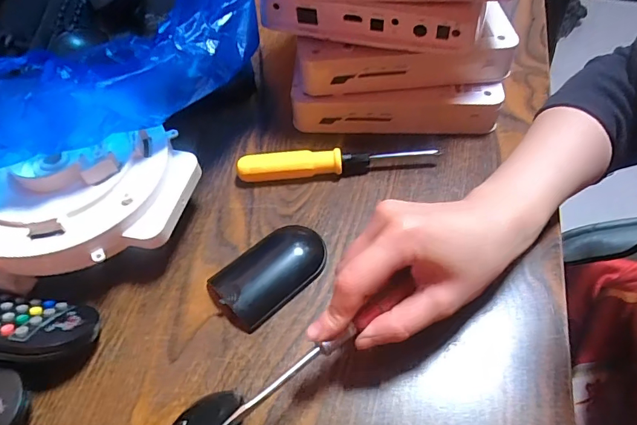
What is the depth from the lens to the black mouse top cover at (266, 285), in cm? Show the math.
Opposite edges: (223, 312), (316, 232)
Physical size across the view ≈ 8.5 cm
Size in the image = √((316 - 223)² + (312 - 232)²) = 123 px
Focal length ≈ 440 px
Depth = focal length · physical size / size in the image = 440 · 8.5 / 123 = 30.4 cm
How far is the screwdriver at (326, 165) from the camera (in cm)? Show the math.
Opposite edges: (236, 169), (441, 154)
Physical size across the view ≈ 16.5 cm
Size in the image = √((441 - 236)² + (169 - 154)²) = 206 px
Depth = focal length · physical size / size in the image = 440 · 16.5 / 206 = 35.2 cm
